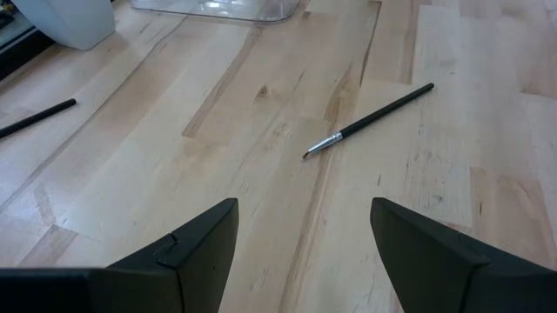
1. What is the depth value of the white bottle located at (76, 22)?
Seen from the camera, the white bottle located at (76, 22) lies at a depth of 29.1 centimeters.
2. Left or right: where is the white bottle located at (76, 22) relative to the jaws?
Relative to the gripper, the white bottle located at (76, 22) is on the left.
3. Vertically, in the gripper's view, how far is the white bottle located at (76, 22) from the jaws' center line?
The up/down offset of the white bottle located at (76, 22) from the tool axis, in the tool frame, is 9.1 centimeters up.
